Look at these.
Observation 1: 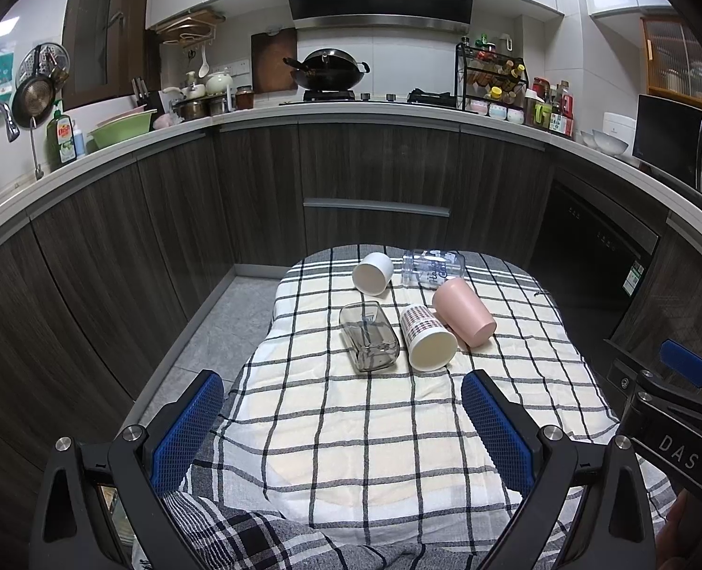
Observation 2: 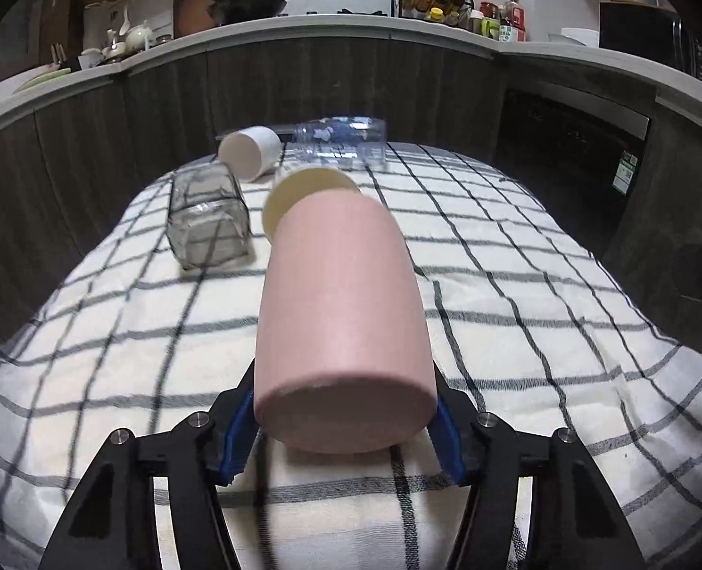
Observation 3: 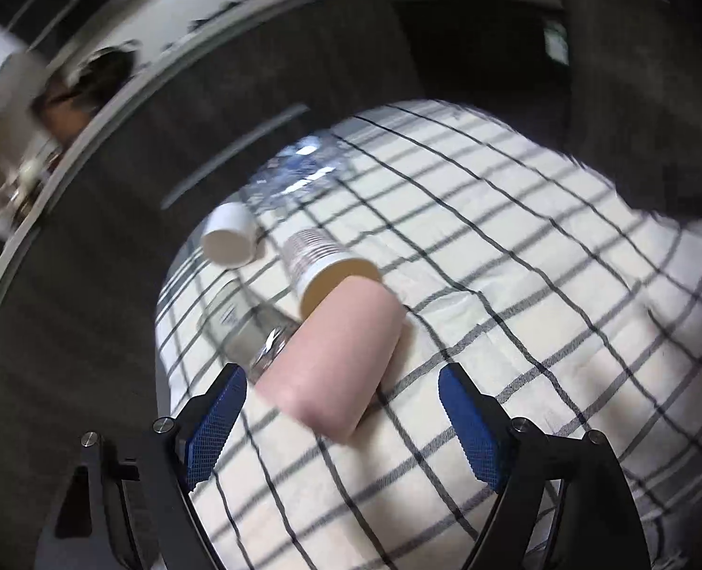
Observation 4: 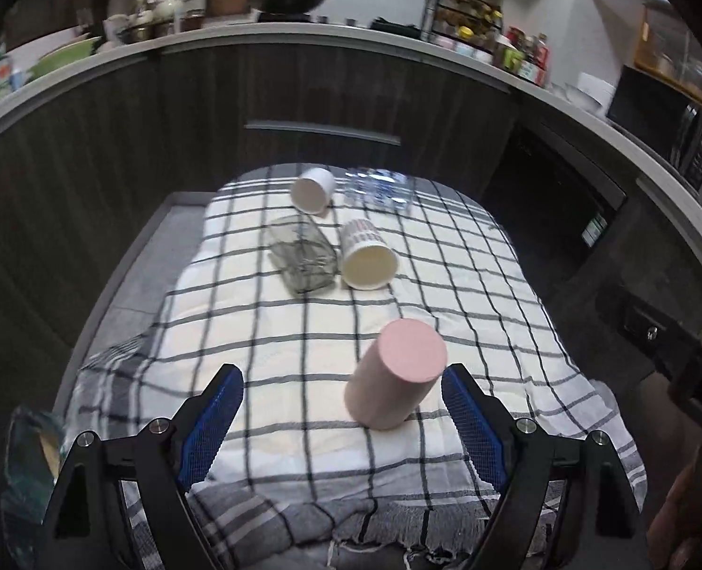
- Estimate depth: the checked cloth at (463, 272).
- about 0.455 metres
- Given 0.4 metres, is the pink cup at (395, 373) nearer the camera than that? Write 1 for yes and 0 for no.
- 1
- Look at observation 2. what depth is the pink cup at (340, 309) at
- about 0.083 metres
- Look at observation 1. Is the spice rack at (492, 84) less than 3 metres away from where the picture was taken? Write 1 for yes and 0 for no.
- 1
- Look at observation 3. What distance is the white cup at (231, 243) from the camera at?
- about 0.323 metres
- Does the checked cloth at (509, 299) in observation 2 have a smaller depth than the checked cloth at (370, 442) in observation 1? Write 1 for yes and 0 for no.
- 1
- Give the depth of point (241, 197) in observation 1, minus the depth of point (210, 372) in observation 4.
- 0.892 metres
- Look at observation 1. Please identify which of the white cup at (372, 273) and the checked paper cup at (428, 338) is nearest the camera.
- the checked paper cup
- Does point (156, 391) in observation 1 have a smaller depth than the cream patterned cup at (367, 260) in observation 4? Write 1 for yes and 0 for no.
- 0
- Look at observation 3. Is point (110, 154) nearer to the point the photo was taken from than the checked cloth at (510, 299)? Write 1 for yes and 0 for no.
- 0
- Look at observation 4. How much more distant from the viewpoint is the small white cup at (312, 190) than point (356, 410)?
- about 0.193 metres
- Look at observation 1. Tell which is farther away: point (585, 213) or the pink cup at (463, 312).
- point (585, 213)
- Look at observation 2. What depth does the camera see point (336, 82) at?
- about 0.762 metres
